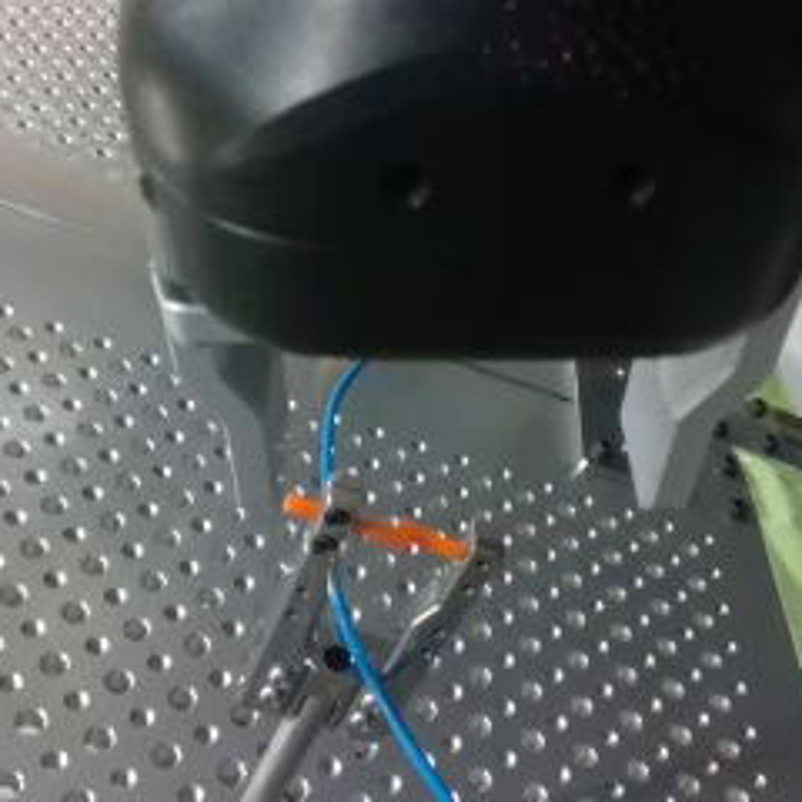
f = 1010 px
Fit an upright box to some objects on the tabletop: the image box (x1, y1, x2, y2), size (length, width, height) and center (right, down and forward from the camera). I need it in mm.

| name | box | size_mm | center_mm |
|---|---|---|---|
| metal clamp | [241, 475, 364, 715] | [16, 7, 166] | [-34, 77, 217] |

